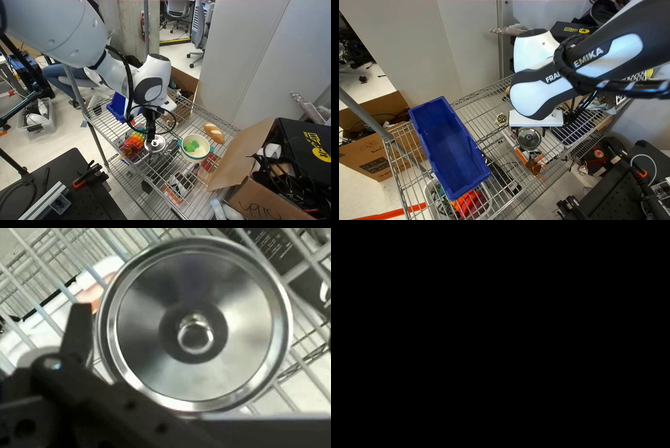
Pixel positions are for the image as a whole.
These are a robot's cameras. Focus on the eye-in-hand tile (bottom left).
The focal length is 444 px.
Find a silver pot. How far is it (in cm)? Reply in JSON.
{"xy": [288, 320], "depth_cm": 23.5}
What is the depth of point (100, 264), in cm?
69.7
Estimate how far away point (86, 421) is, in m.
0.094
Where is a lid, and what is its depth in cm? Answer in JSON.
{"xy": [158, 295], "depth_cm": 24.7}
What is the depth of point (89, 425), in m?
0.094
